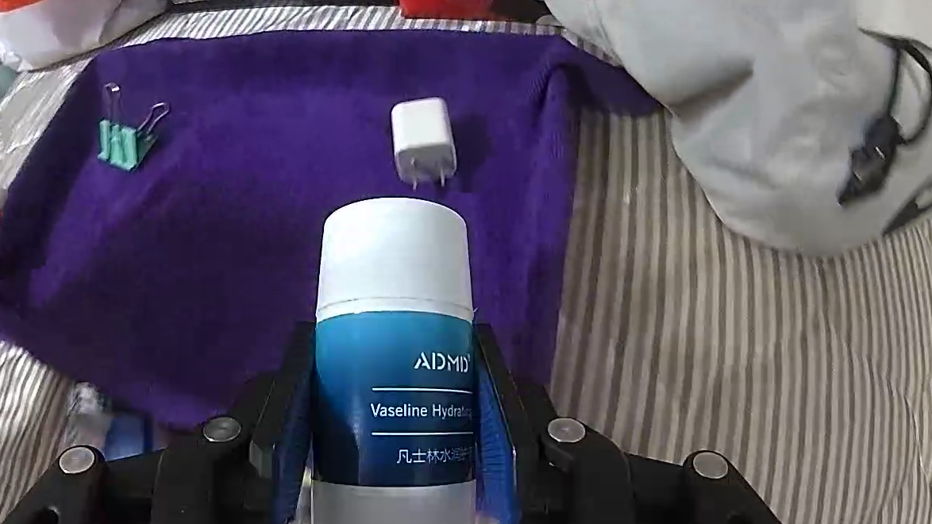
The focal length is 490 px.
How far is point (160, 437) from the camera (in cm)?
17.3
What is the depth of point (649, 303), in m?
0.189
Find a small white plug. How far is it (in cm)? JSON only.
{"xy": [421, 121], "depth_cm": 22.2}
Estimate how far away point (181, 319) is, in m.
0.220
